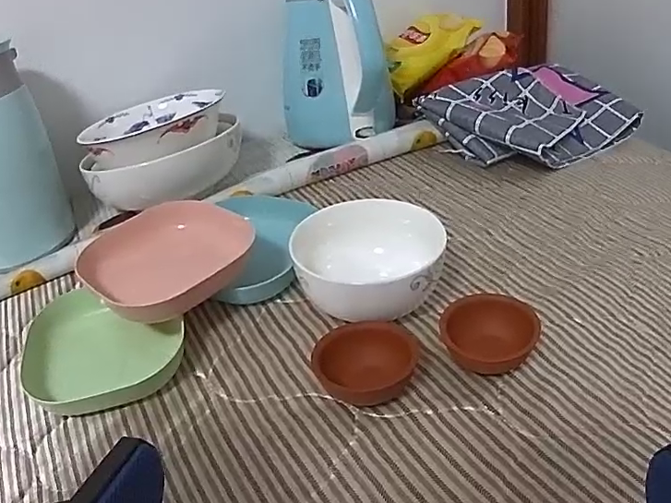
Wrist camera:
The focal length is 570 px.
how far the teal plate at (x=268, y=270) from the pink plate at (x=175, y=254)
In m, please.
Answer:
0.084 m.
Judging by the image, how wide do you think the brown saucer at (x=360, y=362) is in m?
Answer:
0.071 m.
What distance is the pink plate at (x=175, y=254) from the camera at in m?
Answer:
0.466 m.
What distance is the brown saucer at (x=360, y=362) from the camera at in m?
Answer:
0.390 m.
